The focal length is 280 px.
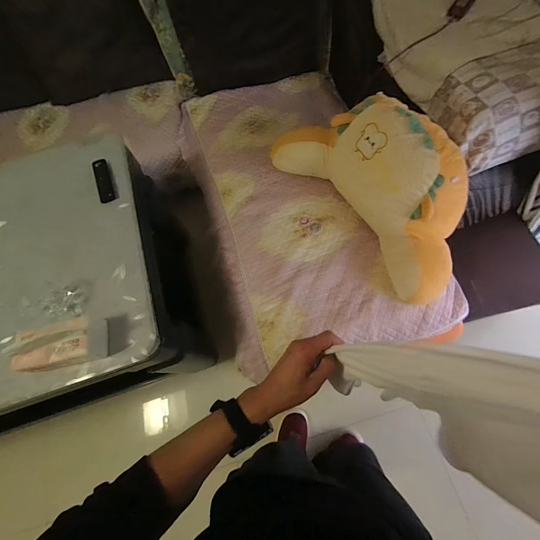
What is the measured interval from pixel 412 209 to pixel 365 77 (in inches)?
32.59

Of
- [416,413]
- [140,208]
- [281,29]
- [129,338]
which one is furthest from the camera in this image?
[281,29]

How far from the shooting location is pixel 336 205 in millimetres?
1046

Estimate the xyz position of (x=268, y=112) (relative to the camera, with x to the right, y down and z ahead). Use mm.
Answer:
(-8, -742, 1303)

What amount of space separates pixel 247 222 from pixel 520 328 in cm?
138.6

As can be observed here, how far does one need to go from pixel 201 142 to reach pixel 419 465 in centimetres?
162.5

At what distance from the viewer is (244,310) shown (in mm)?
944

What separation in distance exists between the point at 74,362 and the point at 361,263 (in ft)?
2.889

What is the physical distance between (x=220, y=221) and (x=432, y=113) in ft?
2.914

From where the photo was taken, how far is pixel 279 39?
4.206 ft

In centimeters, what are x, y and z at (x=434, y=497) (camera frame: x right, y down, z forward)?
(61.4, 85.2, 103.6)

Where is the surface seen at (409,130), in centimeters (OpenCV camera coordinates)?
(39.5, -39.5, 78.6)

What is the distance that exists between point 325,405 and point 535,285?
94.9 cm

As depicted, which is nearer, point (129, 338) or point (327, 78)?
point (129, 338)

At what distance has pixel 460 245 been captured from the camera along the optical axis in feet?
3.674

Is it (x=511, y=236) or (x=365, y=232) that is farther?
(x=511, y=236)

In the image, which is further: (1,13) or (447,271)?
(1,13)

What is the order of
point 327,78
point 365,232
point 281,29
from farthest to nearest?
point 327,78 → point 281,29 → point 365,232

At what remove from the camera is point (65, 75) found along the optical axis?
4.319 feet

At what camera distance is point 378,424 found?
1.157 m

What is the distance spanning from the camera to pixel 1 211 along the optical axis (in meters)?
0.940

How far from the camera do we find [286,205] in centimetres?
103.9

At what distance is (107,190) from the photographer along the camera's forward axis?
0.859 meters
